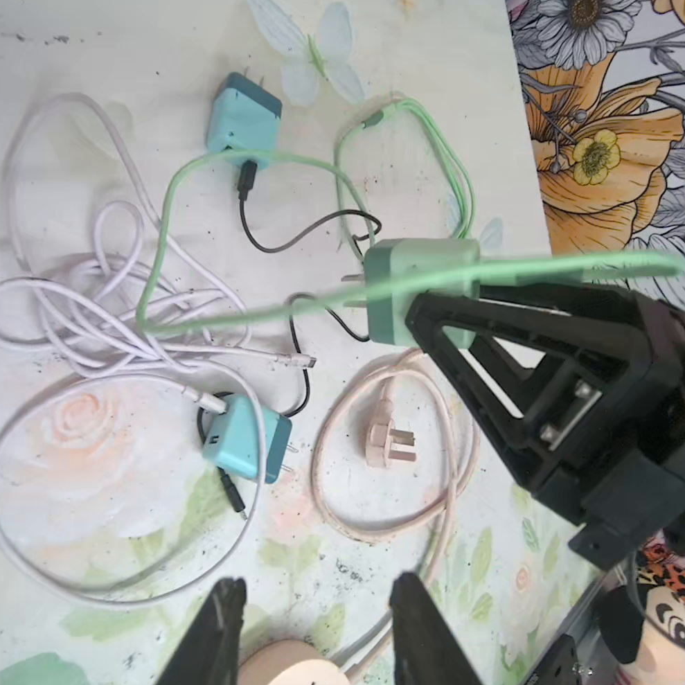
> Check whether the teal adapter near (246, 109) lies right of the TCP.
No.
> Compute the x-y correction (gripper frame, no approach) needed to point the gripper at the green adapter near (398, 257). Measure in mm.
You'd move 35 millimetres right and 29 millimetres up.
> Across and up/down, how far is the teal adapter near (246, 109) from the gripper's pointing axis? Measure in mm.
Move the gripper 43 millimetres left and 76 millimetres up.
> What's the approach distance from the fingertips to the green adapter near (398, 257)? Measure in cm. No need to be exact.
13 centimetres ahead.
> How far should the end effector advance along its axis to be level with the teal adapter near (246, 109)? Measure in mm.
About 273 millimetres along the axis.
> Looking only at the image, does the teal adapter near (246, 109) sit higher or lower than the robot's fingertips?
In the image, the teal adapter near (246, 109) appears higher than the robot's fingertips.
